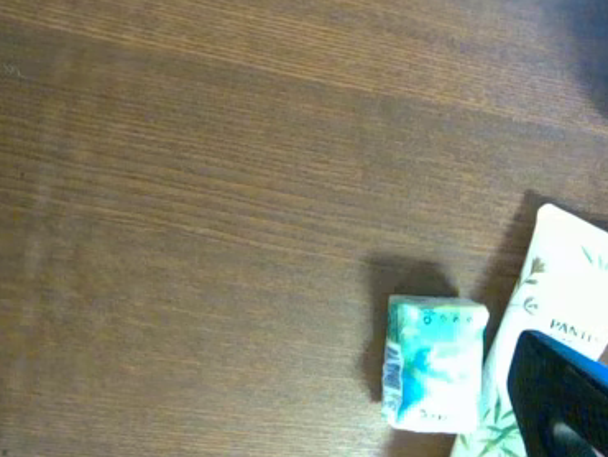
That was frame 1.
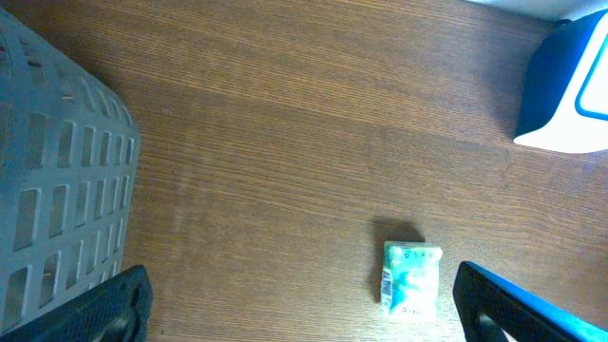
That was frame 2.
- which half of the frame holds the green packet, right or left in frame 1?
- Right.
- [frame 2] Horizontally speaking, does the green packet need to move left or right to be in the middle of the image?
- Left.
